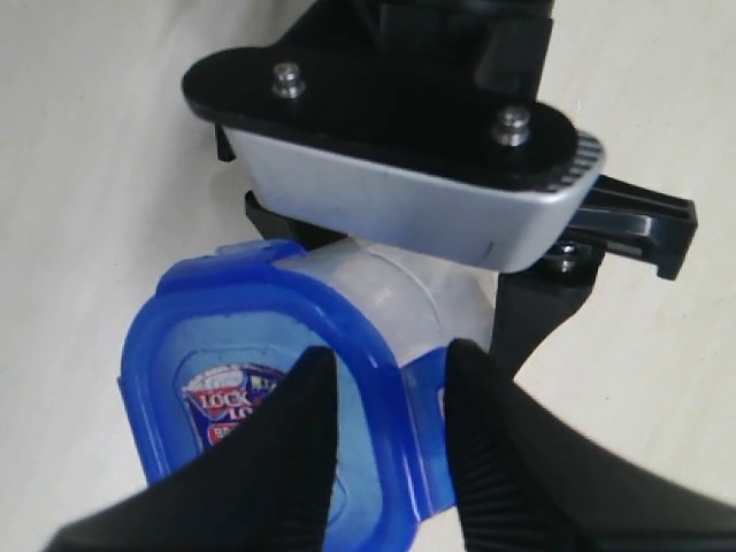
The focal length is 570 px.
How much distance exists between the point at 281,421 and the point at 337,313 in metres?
0.037

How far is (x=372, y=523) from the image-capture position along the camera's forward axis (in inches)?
4.96

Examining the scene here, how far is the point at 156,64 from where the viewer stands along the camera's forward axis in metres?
0.240

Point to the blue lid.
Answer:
(220, 346)

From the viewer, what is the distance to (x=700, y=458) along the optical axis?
0.407 m

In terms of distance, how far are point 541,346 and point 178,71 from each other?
9.75 inches

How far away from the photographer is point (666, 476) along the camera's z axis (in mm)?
401

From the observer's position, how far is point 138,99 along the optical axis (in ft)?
0.791

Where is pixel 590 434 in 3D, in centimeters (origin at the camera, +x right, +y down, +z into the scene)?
(14.4, 11.9, 36.9)

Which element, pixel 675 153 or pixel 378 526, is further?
pixel 675 153

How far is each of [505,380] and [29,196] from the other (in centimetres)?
21.9

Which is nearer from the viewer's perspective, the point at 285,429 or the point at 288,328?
the point at 285,429

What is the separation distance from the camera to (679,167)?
1.130 feet

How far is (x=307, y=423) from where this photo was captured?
85 millimetres

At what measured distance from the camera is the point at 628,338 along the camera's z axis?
36.1 cm

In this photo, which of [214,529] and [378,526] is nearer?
[214,529]

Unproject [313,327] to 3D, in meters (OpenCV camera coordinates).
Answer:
(-0.011, 0.016, 0.119)

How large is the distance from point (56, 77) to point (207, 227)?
0.084 meters
